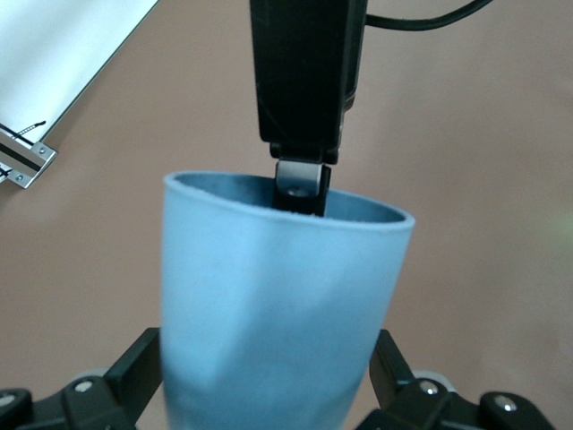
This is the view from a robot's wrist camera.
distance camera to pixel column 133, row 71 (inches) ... 25.7
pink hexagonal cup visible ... Nope
